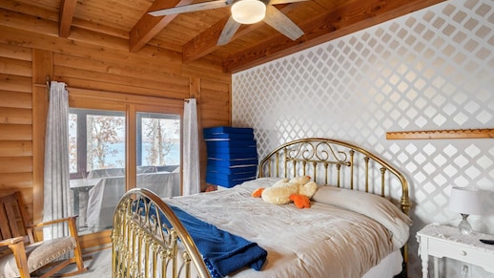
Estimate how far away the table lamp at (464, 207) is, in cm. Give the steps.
Edge pixels: (466, 187), (466, 234)
True span ≈ 35.5 cm
Span in pixels = 234 - 187 = 47 px
Focal length ≈ 250 px
Depth = focal length * true span / span in pixels = 250 * 35.5 / 47 = 188.8 cm
